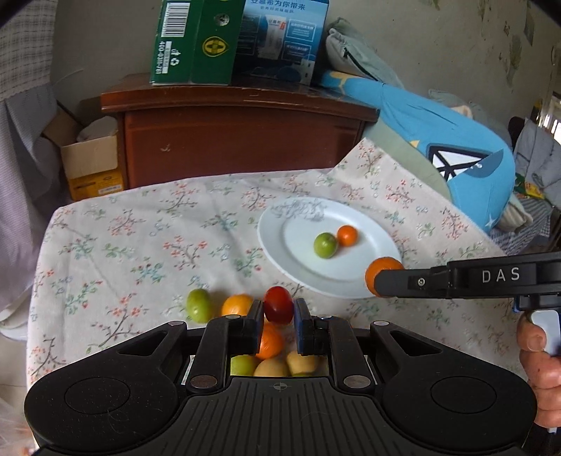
### Which is further into the scene, the red tomato at (277,301) or the white plate at (289,227)?
The white plate

### Can you estimate how wide the green fruit at (326,244) actually is, in m? Roughly is fine.
Around 0.03 metres

### I need the actual distance from the white plate at (289,227) to the green fruit at (326,244), not the on-screen one. [m] Roughly is fine.
Around 0.07 metres

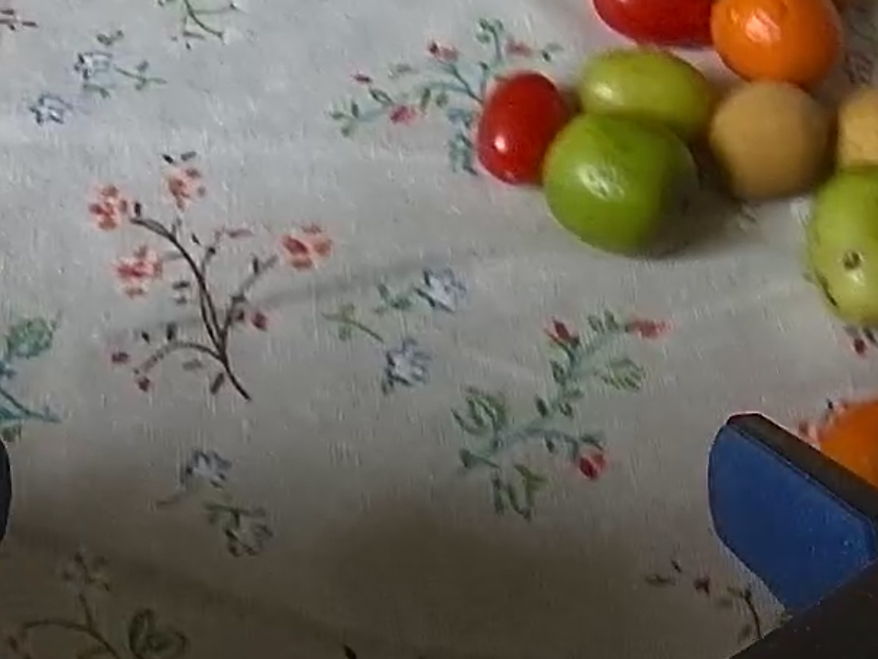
### I need the actual distance from the green fruit at (620,178) to the red tomato at (523,113), not the on-screen one. [m] Roughly is fine.
Around 0.03 metres

